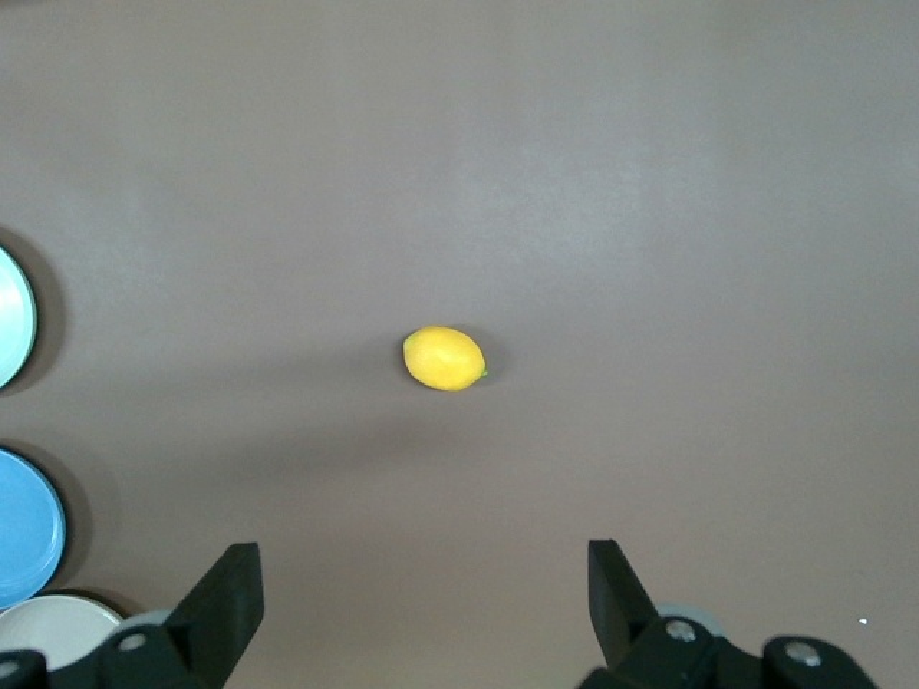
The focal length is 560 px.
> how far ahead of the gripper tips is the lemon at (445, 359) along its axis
39.4 cm
